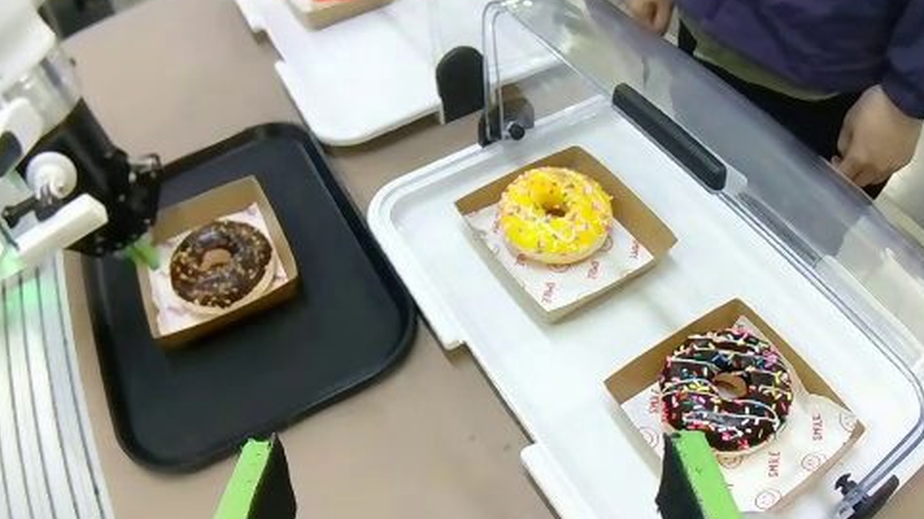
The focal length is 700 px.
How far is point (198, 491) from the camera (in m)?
0.47
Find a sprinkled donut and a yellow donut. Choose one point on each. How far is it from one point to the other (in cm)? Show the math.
Sprinkled donut: at (725, 381), depth ≈ 45.7 cm
Yellow donut: at (554, 208), depth ≈ 58.8 cm
Offset across the image ≈ 16.4 cm
Depth offset = 58.8 - 45.7 = 13.1 cm
Distance = sqrt(offset across the image^2 + depth offset^2) = sqrt(16.4^2 + 13.1^2) = 21.0 cm
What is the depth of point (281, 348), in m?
0.56
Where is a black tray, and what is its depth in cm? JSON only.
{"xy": [187, 400], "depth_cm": 53.1}
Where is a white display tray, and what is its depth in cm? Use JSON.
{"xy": [358, 77], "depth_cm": 76.5}
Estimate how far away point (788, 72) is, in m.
0.67
